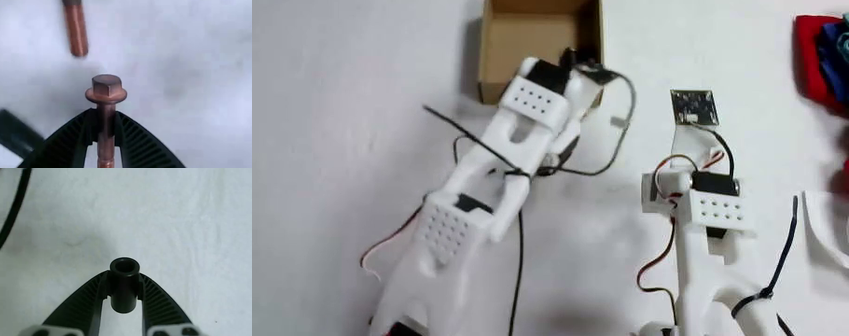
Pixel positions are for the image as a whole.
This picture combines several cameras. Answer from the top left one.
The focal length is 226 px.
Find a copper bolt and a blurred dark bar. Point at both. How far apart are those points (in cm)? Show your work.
Copper bolt: pixel (106, 93), depth ~ 11.6 cm
Blurred dark bar: pixel (10, 132), depth ~ 13.4 cm
Gap in the image plane ~ 6.2 cm
Depth gap = 13.4 - 11.6 = 1.8 cm
Total distance = sqrt(gap in the image plane**2 + depth gap**2) = sqrt(6.2**2 + 1.8**2) = 6.5 cm
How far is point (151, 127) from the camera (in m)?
0.152
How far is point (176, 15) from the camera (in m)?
0.117
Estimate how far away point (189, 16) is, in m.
0.117
